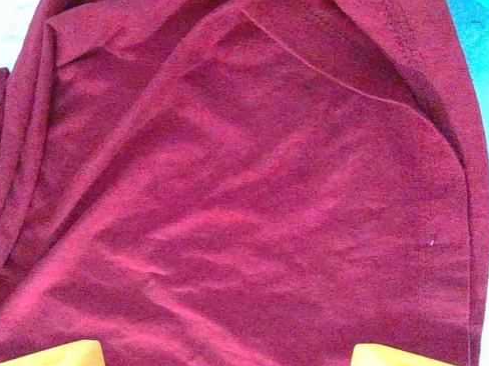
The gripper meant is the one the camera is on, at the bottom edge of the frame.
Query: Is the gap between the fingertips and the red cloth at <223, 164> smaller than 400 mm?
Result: yes
